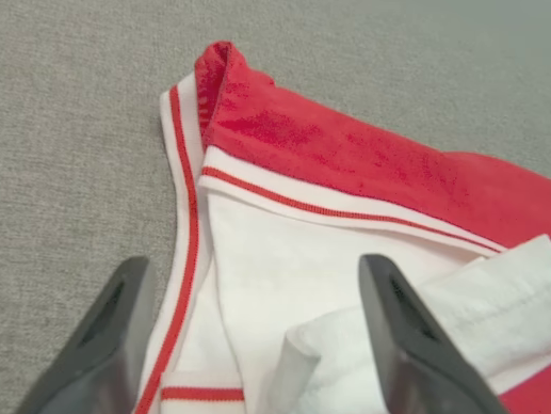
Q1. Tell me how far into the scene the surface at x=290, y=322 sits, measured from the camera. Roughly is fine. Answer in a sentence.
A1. In this image, the depth of the surface at x=290, y=322 is roughly 17 cm.

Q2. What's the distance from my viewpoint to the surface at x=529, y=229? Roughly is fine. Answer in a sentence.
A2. The z-distance from the camera to the surface at x=529, y=229 is 22 cm.

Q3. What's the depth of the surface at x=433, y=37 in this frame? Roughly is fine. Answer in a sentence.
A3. From the viewpoint of this photo, the surface at x=433, y=37 is 37 cm away.

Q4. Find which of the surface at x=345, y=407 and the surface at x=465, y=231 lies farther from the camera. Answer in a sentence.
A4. Between the surface at x=465, y=231 and the surface at x=345, y=407, the one that lies farther from the camera is the surface at x=465, y=231.

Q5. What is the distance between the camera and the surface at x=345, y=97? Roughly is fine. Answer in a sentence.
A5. Measured from the camera, the surface at x=345, y=97 is 28 cm away.

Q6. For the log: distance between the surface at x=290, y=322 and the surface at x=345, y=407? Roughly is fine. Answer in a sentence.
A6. Between the surface at x=290, y=322 and the surface at x=345, y=407, the distance is 3 cm.

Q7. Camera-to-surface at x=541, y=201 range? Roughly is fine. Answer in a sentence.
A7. The distance from the camera to the surface at x=541, y=201 comes out to 23 cm.

